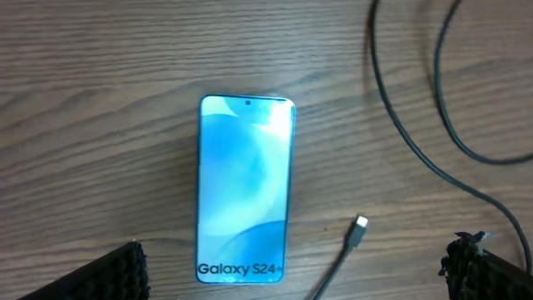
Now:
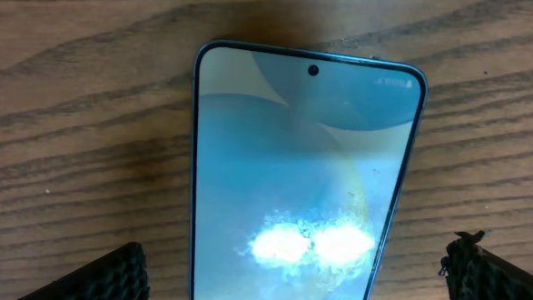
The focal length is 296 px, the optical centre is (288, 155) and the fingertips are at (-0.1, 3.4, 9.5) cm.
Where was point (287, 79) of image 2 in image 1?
[237, 107]
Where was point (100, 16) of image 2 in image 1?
[157, 87]
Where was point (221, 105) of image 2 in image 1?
[211, 118]
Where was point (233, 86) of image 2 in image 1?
[216, 111]
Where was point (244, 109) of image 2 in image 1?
[221, 119]
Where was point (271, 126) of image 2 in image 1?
[232, 127]
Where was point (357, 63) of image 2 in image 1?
[266, 98]
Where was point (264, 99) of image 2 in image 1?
[229, 115]
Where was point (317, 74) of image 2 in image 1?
[250, 104]
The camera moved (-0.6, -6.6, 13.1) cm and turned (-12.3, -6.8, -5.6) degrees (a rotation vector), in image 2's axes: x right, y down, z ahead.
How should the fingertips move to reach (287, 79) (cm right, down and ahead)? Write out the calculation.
Same point in image 1: (237, 107)
Lens distortion: small
Without the rotation = (237, 107) rotated by (12.3, 6.8, 5.6) degrees = (279, 36)
Disparity in y = 36 − 79 = -43 px
Pixels from centre = 36 − 155 = -119 px
Depth = (focal length × move down − pixels from centre × move ahead) / disparity = (296 × (-6.6) − (-119) × 13.1) / (-43) = (-1953.6 − (-1558.9)) / (-43) = -394.7 / (-43) = 9.2 cm
Right of the camera = (x − centre x) × depth / focal length = (287 − 288) × 9.2 / 296 = 0.0 cm
Down from the camera = (y − centre y) × depth / focal length = (79 − 155) × 9.2 / 296 = -2.4 cm
From the fingertips = (right, down, depth) − fingertips = (0.0, -2.4, 9.2) − (-0.1, 3.4, 9.5) = (0.1, -5.8, -0.3) cm
Between the fingers? no
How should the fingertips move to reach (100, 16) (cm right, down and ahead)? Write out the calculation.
Same point in image 1: (157, 87)
Lens distortion: small
Without the rotation = (157, 87) rotated by (12.3, 6.8, 5.6) degrees = (199, 9)
Disparity in x = 199 − 100 = 99 px
Pixels from centre = 199 − 288 = -89 px
Depth = (focal length × move right − pixels from centre × move ahead) / disparity = (296 × (-0.6) − (-89) × 13.1) / 99 = (-177.6 − (-1165.9)) / 99 = 988.3 / 99 = 10.0 cm
Right of the camera = (x − centre x) × depth / focal length = (100 − 288) × 10.0 / 296 = -6.4 cm
Down from the camera = (y − centre y) × depth / focal length = (16 − 155) × 10.0 / 296 = -4.7 cm
From the fingertips = (right, down, depth) − fingertips = (-6.4, -4.7, 10.0) − (-0.1, 3.4, 9.5) = (-6.3, -8.1, 0.5) cm
Between the fingers? no
